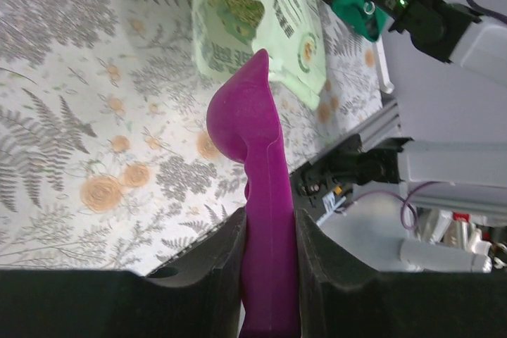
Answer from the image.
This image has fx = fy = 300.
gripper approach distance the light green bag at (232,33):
23.0 centimetres.
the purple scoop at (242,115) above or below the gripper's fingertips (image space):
Above.
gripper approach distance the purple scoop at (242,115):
5.9 centimetres.
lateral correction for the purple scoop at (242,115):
Left.
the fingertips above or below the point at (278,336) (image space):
Above.
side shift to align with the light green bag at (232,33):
4.4 centimetres to the left.
